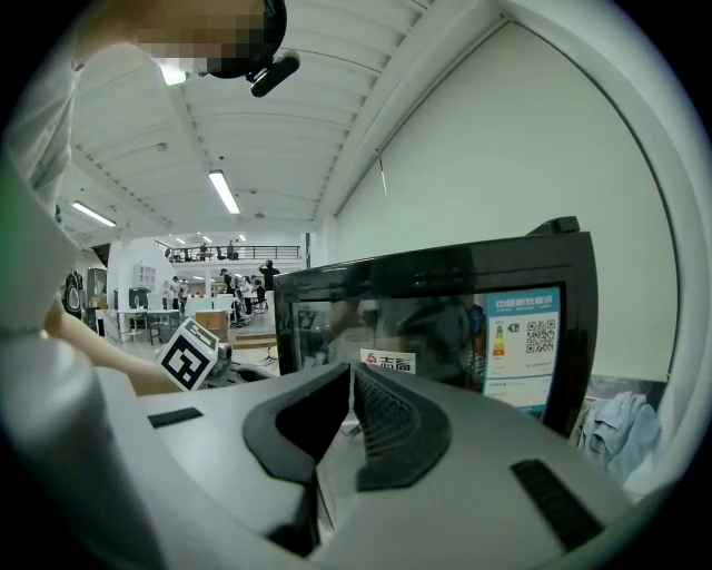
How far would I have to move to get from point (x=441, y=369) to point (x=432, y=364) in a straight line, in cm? 1 centimetre
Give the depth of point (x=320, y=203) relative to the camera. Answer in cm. 299 centimetres
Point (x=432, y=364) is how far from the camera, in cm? 15 centimetres
